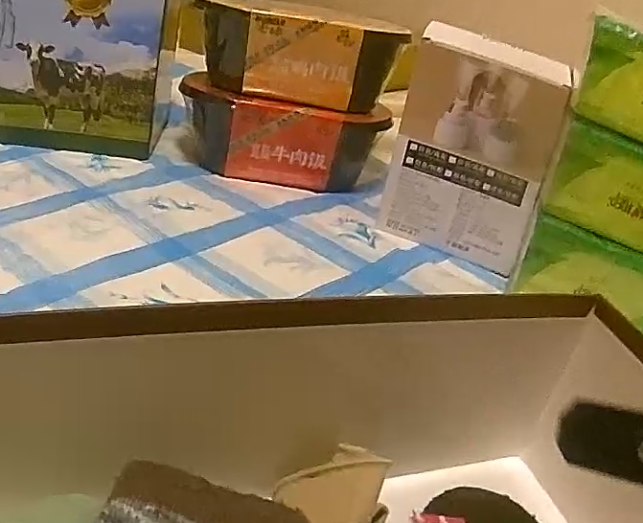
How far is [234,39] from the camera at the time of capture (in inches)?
24.85

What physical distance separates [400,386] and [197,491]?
11.6cm

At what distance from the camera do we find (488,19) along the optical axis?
46.35 inches

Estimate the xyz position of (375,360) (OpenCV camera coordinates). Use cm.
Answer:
(2.4, 4.3, 31.4)

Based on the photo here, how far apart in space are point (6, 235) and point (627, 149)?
48.9 centimetres

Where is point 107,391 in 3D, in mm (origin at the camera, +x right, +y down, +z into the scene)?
(-81, 49, 261)

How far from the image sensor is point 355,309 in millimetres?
299

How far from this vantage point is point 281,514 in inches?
10.57

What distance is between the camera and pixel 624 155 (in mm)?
530

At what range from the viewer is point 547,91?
0.56 meters

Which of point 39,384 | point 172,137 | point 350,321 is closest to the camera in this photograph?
point 39,384

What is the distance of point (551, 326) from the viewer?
1.163ft

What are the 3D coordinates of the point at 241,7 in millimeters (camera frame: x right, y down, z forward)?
(-64, -230, 614)

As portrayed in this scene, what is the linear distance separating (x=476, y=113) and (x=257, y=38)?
0.20 metres

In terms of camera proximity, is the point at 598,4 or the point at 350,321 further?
the point at 598,4

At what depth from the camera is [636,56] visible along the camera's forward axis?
1.656 feet

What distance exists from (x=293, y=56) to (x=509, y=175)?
217 mm

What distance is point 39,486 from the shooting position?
0.27 metres

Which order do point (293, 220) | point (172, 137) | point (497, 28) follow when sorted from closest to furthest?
point (293, 220) → point (172, 137) → point (497, 28)

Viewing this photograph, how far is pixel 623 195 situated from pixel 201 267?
339 millimetres

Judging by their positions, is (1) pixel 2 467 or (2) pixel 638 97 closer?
(1) pixel 2 467

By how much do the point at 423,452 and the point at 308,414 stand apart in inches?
3.45

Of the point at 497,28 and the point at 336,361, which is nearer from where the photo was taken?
the point at 336,361
